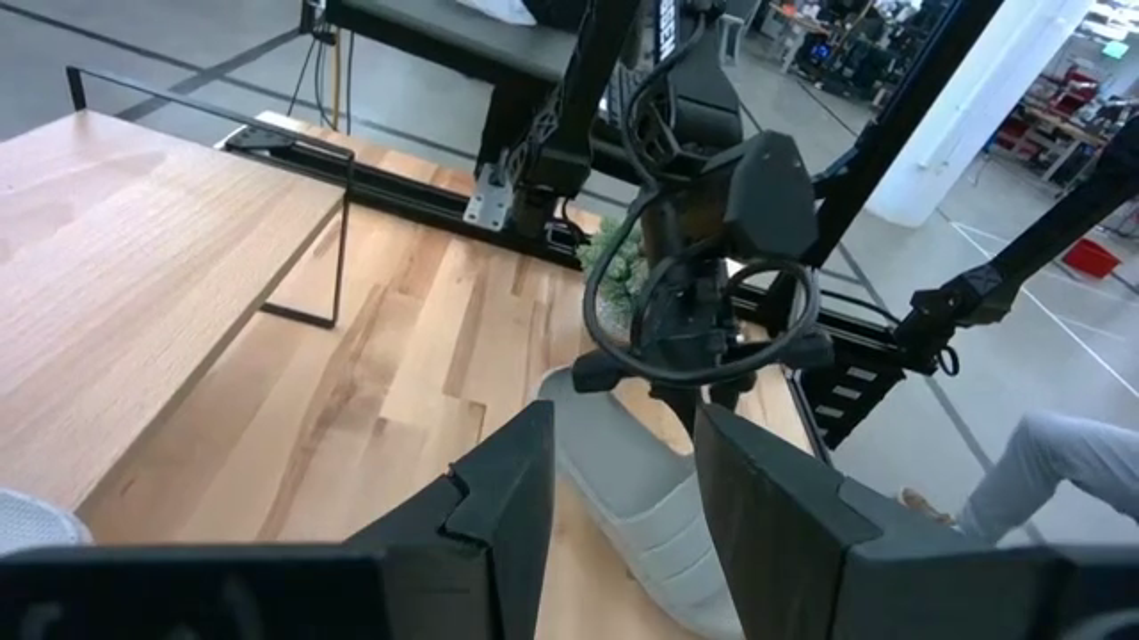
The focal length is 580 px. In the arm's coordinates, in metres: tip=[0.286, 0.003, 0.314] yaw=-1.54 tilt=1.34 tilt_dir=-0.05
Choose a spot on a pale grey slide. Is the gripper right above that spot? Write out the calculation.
Pale grey slide: at (678, 559)
Where the gripper would land: below the image
Offset right in the image ≈ 0.143 m
Offset up in the image ≈ 0.159 m
Image right, in the arm's axes = (cos(yaw), sin(yaw)) = (cos(-1.54), sin(-1.54)) = (0.031, -1.000)
Image up, in the arm's axes = (-sin(yaw), cos(yaw)) = (1.000, 0.031)
Move = offset right × image right + offset up × image up = 0.143 × (0.031, -1.000) + 0.159 × (1.000, 0.031) = (0.163, -0.138) m
New position = tip + move = (0.286, 0.003) + (0.163, -0.138) = (0.449, -0.135) m
Distance to move = √(0.163² + (-0.138)²) = 0.214 m
Lined up (within 0.02 m)? 0.214 ≥ 0.02, so no
